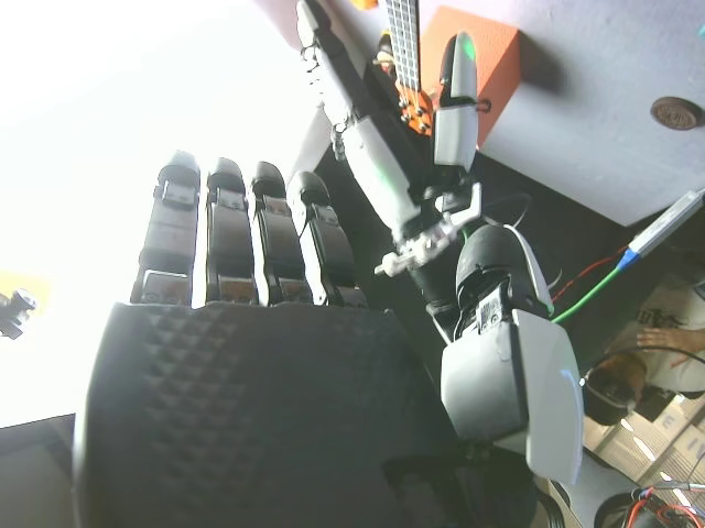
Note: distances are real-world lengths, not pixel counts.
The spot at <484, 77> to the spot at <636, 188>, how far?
340 mm
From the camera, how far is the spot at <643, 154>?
432 mm
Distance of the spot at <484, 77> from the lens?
370 mm
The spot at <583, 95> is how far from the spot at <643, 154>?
125 mm
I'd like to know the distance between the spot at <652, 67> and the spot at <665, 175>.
210 mm
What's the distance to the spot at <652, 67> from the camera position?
300 mm
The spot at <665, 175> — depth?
444 mm
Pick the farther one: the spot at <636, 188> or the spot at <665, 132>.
The spot at <636, 188>
